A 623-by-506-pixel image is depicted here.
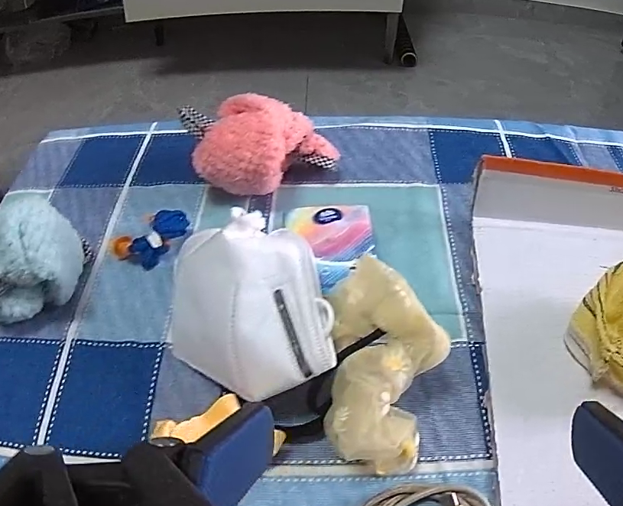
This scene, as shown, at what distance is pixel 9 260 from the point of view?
278mm

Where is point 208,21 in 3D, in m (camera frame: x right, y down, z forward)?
(-0.308, -0.640, 1.491)

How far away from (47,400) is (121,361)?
49 mm

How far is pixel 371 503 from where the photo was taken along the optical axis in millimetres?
232

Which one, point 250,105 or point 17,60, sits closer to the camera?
point 250,105

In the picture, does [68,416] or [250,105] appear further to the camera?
[250,105]

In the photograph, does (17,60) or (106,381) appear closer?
(106,381)

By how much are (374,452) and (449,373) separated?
2.98 inches

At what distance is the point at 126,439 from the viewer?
265 millimetres

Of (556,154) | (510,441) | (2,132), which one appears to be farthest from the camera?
(2,132)

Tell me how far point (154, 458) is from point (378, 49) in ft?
4.58

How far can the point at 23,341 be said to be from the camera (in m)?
0.31

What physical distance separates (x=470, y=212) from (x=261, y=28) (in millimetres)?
1246

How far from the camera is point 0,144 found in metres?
1.16

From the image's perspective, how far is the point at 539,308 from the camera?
1.013 feet

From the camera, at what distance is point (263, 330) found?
0.842ft

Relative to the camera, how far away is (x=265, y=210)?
0.38m

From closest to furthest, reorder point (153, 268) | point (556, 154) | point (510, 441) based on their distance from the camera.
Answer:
point (510, 441) < point (153, 268) < point (556, 154)

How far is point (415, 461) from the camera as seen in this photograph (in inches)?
9.90

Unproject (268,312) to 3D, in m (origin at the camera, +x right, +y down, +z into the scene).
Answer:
(-0.020, 0.027, 0.260)

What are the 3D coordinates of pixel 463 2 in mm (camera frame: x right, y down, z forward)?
(417, -743, 1525)

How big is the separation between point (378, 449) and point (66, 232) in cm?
21.1

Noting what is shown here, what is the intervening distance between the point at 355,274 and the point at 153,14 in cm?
105.7
